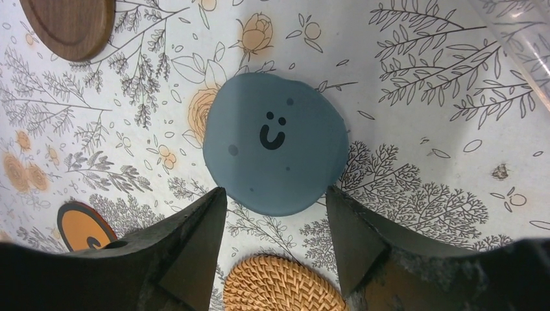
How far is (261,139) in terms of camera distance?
0.523 feet

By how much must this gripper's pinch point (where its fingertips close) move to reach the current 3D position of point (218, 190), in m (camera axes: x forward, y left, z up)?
(-0.014, 0.028, 0.003)

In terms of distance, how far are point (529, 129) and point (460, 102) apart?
2.7 cm

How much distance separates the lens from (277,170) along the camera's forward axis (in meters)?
0.161

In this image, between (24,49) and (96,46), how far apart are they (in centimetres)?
9.7

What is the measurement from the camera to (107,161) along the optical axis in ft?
0.739

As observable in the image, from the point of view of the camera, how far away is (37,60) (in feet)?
0.732

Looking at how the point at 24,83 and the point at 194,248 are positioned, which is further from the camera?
the point at 24,83

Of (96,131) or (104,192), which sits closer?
(96,131)

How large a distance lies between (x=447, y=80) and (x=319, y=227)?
9.8cm

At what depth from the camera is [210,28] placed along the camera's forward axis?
15.2cm

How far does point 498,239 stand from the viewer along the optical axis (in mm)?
125

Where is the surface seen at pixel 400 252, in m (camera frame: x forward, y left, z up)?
(0.063, -0.028, -0.021)

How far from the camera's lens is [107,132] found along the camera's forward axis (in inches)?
8.45

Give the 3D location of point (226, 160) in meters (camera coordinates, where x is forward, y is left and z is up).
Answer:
(0.175, 0.032, -0.001)

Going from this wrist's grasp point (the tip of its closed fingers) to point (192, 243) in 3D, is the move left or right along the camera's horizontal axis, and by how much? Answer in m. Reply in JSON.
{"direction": "left", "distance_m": 0.027}

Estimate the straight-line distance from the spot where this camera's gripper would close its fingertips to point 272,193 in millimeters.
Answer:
19

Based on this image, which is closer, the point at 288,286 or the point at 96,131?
the point at 288,286

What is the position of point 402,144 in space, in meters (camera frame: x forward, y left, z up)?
(0.130, -0.058, 0.007)

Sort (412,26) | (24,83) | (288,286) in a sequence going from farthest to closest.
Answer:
1. (24,83)
2. (288,286)
3. (412,26)

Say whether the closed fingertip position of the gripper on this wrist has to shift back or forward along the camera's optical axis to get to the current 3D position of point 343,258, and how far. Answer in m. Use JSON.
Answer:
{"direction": "back", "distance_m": 0.036}

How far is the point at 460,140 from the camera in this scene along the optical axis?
12.0cm

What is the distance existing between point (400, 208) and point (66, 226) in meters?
0.316

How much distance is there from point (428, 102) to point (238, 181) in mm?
112

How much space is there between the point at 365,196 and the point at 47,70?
10.20 inches

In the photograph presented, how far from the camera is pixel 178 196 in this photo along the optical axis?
0.204m

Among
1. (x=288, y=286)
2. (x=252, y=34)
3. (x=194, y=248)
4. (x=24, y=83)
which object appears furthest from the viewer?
(x=24, y=83)
